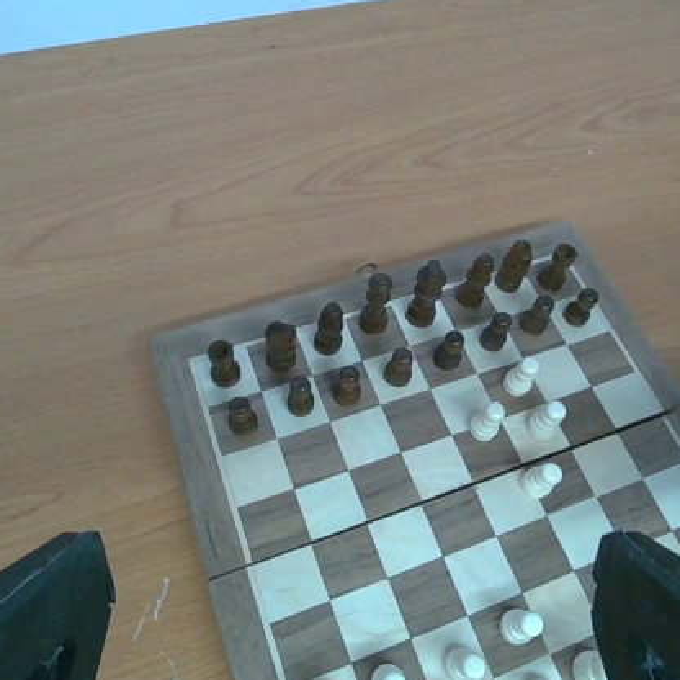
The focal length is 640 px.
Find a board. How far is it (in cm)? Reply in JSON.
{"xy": [322, 473], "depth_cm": 34.1}
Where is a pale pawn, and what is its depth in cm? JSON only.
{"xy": [518, 380], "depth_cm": 35.9}
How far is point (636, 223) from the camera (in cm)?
46.9
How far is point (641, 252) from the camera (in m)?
0.456
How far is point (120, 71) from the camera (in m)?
0.509
